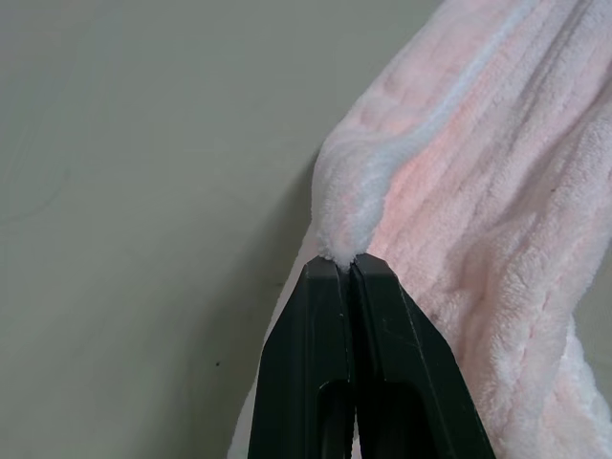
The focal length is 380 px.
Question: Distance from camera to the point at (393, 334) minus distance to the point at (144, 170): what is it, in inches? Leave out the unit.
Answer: -6.3

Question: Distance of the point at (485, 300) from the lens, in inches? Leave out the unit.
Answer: 3.9

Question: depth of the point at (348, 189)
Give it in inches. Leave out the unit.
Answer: 3.7

